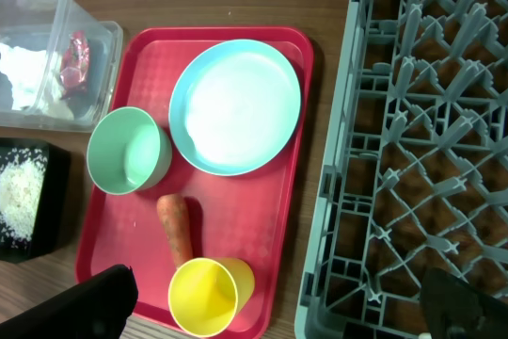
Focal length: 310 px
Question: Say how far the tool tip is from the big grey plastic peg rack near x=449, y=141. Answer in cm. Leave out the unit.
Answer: 28.2

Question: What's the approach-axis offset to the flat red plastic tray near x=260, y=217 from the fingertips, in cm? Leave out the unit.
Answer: 25.2

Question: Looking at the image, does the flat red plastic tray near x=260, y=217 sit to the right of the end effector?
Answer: no

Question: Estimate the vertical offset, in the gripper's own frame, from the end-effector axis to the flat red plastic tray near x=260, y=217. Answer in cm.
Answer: down by 14.3

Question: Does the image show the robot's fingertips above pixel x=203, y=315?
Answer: yes

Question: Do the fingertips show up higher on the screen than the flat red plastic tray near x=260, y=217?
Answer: no

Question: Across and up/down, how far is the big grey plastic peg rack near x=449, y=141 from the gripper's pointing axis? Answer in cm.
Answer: right by 17.4, down by 3.1

